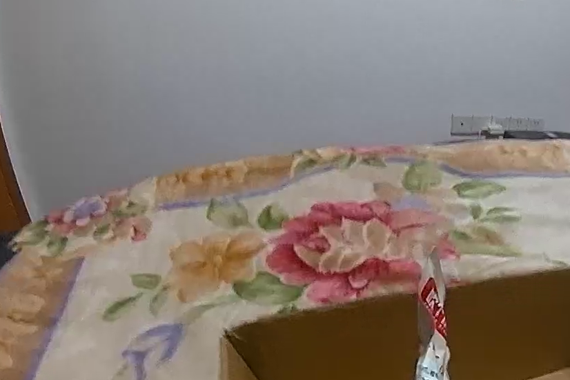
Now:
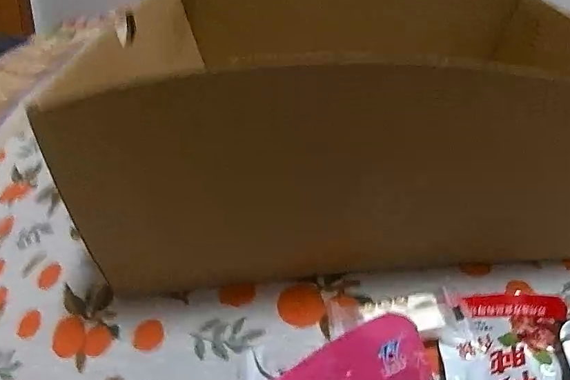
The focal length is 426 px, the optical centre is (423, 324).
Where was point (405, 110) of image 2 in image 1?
out of view
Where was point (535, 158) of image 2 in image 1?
out of view
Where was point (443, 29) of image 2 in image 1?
[541, 324]
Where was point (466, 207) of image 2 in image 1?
out of view
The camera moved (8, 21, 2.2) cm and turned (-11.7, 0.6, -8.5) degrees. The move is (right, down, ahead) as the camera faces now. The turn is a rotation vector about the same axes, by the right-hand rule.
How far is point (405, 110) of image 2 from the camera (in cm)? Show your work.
Same point in image 1: out of view, so can't triangulate
Estimated depth ≈ 14.4 cm
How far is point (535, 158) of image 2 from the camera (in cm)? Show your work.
Same point in image 1: out of view, so can't triangulate
Estimated depth ≈ 17.9 cm
